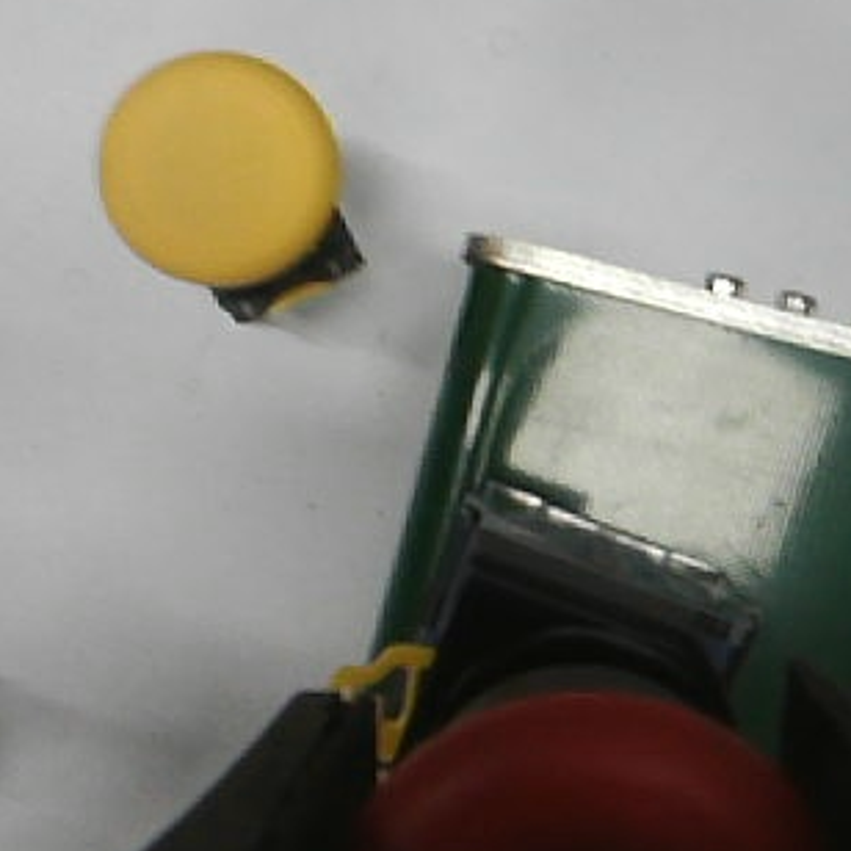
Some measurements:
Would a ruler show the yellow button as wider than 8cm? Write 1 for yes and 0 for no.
0

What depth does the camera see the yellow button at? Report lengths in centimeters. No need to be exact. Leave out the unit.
22

